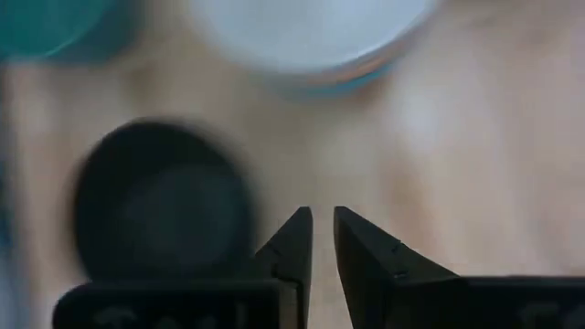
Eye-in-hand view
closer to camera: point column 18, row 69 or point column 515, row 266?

point column 515, row 266

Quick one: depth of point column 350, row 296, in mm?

85 millimeters

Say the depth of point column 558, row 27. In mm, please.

236 millimeters

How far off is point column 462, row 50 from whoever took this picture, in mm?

247 millimeters

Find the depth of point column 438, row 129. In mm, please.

248 millimeters

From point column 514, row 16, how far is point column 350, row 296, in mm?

278 millimeters

